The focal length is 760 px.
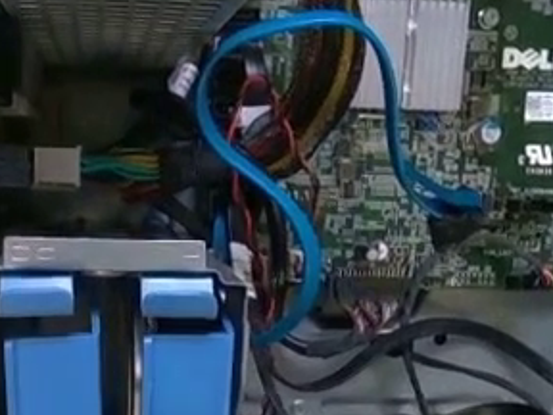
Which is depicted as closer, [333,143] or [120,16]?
[120,16]

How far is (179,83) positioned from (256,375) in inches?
5.16

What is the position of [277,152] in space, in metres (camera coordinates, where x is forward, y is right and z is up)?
(0.255, 0.000, 0.017)

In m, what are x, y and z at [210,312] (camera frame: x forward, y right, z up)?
(0.165, -0.014, -0.023)

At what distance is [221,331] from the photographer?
0.170 metres

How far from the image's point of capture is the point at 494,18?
32.4cm

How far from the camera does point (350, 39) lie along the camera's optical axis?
0.244 metres

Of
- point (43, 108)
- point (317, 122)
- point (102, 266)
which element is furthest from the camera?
point (43, 108)

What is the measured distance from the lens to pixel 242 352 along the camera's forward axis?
176 millimetres

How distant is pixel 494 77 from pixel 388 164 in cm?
5.4

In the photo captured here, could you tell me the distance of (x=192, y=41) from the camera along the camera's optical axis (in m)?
0.222

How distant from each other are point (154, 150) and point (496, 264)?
0.161m

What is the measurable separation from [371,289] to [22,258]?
0.611ft

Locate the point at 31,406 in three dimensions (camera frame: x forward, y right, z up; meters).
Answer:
(0.161, -0.054, -0.044)

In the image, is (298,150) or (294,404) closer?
(298,150)

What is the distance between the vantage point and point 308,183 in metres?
0.312

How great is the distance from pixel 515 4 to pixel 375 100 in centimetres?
6.7

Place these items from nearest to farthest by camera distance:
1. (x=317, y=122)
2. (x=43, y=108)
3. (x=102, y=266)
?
(x=102, y=266) < (x=317, y=122) < (x=43, y=108)

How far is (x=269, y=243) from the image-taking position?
9.71 inches

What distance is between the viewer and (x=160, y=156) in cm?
24.4

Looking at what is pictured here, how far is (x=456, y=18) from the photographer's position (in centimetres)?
31.1

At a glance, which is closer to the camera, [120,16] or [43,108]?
[120,16]
